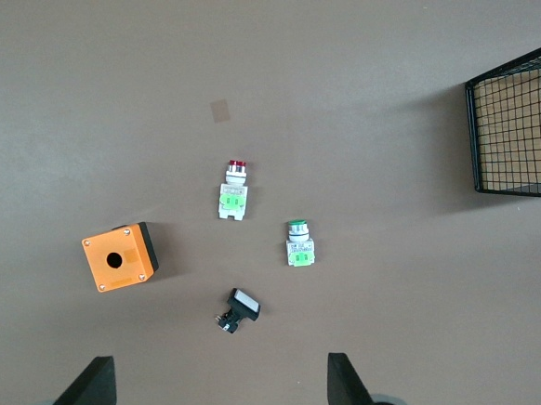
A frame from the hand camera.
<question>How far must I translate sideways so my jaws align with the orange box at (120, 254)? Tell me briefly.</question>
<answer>Probably 159 mm to the left.</answer>
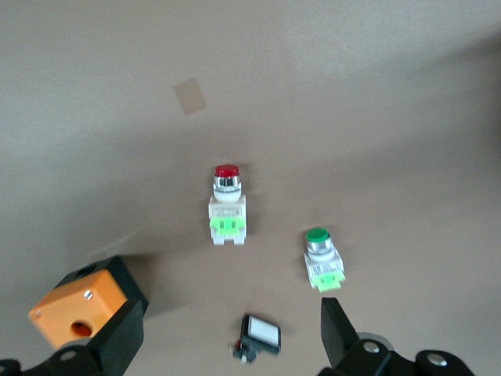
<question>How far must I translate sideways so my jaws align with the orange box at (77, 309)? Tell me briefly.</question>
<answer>Probably 160 mm to the left.</answer>
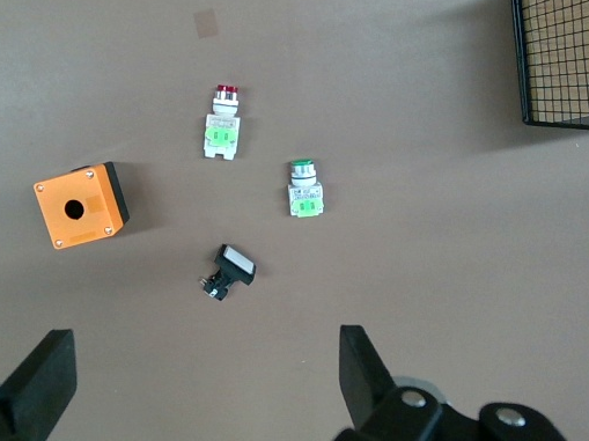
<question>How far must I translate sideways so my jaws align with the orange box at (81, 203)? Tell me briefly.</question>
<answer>Probably 159 mm to the left.</answer>
